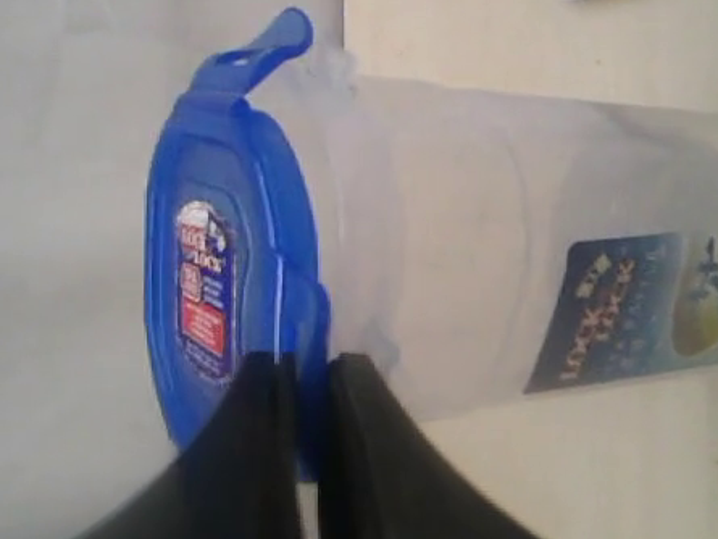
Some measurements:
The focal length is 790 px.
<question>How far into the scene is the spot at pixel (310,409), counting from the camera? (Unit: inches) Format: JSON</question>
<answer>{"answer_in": 4.0}</answer>
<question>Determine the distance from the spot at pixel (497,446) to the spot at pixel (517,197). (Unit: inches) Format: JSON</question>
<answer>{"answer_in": 9.8}</answer>
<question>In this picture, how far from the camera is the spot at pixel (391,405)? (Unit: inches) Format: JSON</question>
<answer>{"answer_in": 4.0}</answer>
